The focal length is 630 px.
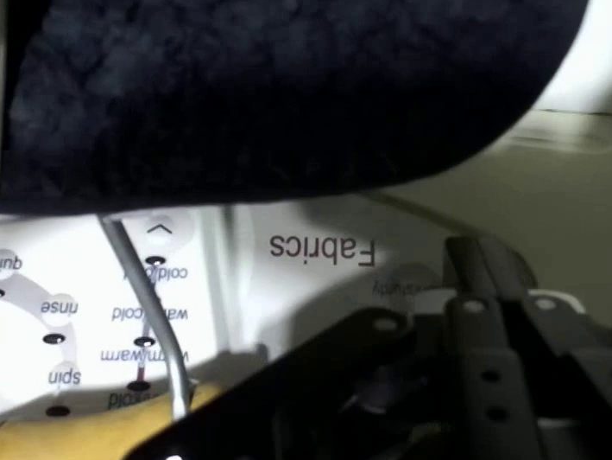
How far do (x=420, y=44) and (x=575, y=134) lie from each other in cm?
15.1

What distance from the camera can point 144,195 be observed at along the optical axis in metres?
0.118

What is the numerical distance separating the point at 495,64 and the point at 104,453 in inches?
4.79

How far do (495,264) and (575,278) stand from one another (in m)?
0.071

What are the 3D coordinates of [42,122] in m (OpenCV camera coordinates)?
(-0.046, -0.019, 0.115)

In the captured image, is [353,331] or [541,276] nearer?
[353,331]

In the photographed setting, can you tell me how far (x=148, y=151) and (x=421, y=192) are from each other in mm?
118

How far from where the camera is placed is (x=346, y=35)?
3.91 inches

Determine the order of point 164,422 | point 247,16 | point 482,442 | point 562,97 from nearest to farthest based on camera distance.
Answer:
point 482,442 → point 247,16 → point 164,422 → point 562,97

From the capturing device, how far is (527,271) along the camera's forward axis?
0.200 m

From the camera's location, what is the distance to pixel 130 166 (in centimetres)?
11.5

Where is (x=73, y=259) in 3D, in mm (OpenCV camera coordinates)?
(-69, 9, 197)

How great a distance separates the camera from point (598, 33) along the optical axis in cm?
20.9

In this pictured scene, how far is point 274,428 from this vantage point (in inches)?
3.74

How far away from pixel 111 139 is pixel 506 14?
69 mm

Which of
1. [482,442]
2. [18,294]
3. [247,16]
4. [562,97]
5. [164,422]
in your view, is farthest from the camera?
[562,97]

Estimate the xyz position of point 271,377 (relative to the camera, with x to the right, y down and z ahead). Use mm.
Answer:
(-5, 24, 106)

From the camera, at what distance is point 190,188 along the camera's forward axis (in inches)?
4.57

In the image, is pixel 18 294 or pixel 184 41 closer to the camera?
pixel 184 41

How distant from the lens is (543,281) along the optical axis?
0.657 feet

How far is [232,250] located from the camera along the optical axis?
20.1 cm
